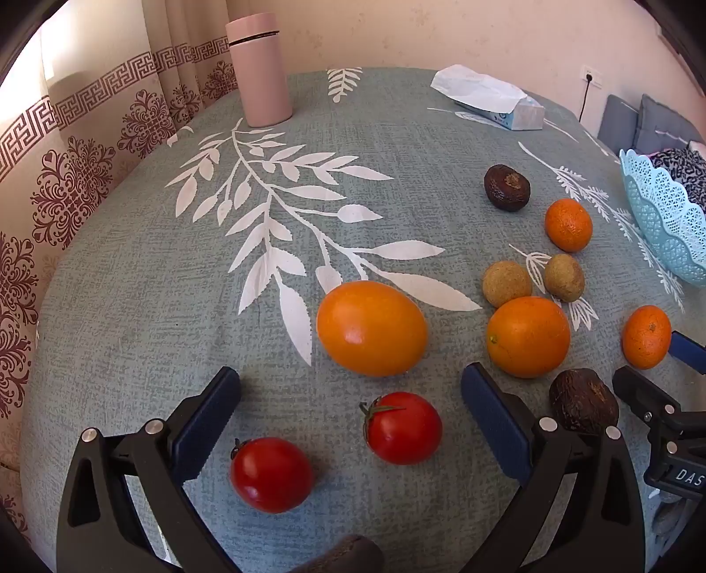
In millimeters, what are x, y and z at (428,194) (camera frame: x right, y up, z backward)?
(58, 71, -185)

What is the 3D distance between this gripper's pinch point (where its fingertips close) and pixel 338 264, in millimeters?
53

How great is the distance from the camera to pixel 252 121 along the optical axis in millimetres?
291

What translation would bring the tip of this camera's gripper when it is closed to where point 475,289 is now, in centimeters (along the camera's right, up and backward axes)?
(6.8, 3.6, -0.5)

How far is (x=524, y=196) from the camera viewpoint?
0.16 meters

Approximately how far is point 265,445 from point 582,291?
0.17m

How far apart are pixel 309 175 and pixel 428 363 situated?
0.17 meters

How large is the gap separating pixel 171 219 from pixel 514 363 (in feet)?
0.81

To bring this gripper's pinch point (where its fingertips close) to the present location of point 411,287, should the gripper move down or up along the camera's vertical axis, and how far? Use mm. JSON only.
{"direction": "up", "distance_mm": 37}

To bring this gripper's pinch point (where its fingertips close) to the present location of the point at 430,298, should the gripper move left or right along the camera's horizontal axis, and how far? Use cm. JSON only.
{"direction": "right", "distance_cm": 4.1}

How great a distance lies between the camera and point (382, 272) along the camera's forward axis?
0.477 feet

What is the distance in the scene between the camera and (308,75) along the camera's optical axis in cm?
38.4

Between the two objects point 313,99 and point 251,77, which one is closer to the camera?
point 251,77

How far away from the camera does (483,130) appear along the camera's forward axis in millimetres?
255

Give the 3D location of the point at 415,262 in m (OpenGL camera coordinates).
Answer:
(0.036, 0.016, -0.148)

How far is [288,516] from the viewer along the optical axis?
76 millimetres

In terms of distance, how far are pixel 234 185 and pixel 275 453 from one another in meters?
0.21

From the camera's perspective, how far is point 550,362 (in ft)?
0.29

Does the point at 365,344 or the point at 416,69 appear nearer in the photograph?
the point at 365,344

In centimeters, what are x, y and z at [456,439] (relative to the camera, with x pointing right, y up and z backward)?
(4.2, -5.9, -9.1)

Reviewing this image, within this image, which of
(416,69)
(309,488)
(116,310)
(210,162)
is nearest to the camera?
(309,488)

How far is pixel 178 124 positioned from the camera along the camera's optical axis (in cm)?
37.7

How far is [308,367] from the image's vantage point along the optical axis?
11.4cm

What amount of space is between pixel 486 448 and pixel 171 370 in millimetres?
149

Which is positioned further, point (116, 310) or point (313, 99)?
point (313, 99)

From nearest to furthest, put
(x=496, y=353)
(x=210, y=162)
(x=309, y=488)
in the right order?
1. (x=309, y=488)
2. (x=496, y=353)
3. (x=210, y=162)

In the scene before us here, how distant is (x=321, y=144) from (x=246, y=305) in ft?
0.59
